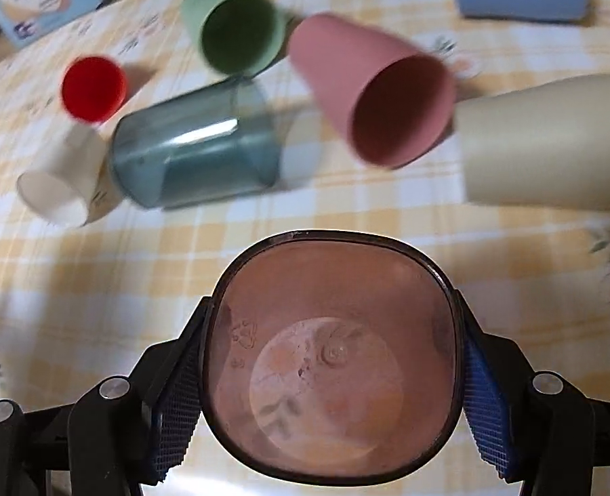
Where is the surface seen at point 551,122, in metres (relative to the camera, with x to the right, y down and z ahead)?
(0.110, -0.054, 0.158)

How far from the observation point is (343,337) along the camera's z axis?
0.297ft

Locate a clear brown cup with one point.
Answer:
[332,364]

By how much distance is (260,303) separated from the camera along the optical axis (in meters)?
0.10

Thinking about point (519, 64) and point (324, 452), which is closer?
point (324, 452)

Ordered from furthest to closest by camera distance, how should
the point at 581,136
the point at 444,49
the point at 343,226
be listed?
the point at 444,49, the point at 343,226, the point at 581,136

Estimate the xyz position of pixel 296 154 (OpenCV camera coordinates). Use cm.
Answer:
(-0.6, -6.0, 26.6)

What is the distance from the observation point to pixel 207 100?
8.47 inches

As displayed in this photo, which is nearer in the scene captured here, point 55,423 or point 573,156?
point 55,423

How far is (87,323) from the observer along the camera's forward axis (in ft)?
0.83

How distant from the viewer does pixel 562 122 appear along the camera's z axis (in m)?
0.16

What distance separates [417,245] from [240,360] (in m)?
0.15

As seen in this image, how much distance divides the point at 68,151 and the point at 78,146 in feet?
0.04

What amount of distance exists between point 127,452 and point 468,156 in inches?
6.88

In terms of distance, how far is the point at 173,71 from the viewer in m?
0.35

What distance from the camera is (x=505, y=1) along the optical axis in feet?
0.81

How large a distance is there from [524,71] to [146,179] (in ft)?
0.86

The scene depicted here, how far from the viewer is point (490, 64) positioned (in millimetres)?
257
